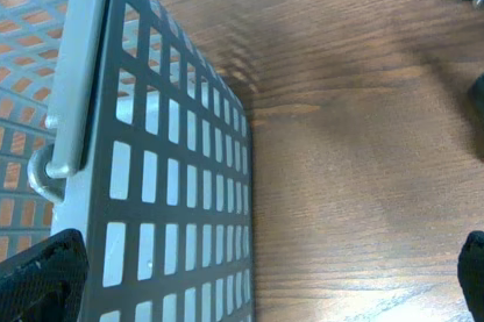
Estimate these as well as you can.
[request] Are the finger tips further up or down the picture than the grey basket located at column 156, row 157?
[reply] The finger tips are further down in the picture.
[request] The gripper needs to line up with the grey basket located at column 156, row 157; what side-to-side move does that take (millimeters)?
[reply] Roughly 61 mm to the left for the grey basket located at column 156, row 157.
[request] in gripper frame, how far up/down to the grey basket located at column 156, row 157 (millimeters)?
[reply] The up/down move of the end effector in its own frame that lines it up with the grey basket located at column 156, row 157 is 34 mm down.
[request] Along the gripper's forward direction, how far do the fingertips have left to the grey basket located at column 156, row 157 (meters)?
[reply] Something like 0.099 m.
